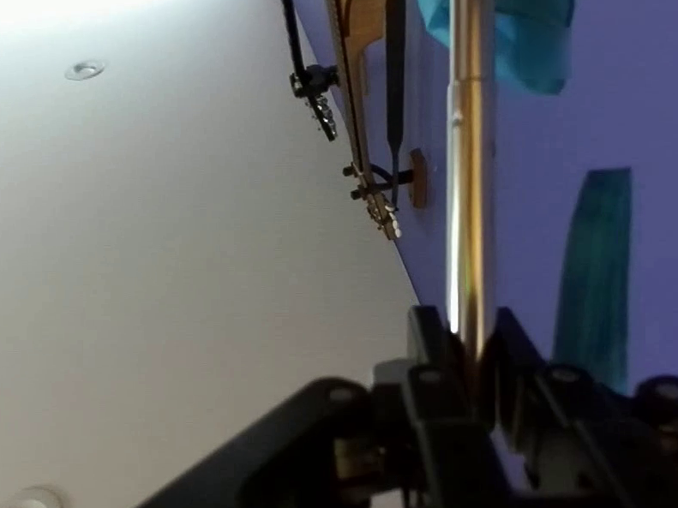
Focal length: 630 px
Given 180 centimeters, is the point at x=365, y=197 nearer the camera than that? yes
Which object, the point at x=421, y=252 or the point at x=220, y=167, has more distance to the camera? the point at x=220, y=167
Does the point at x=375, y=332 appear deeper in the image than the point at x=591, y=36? yes
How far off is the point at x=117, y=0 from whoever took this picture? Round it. 232 centimeters
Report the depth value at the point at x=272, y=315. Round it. 129 centimeters
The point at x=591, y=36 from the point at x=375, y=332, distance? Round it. 82 centimeters
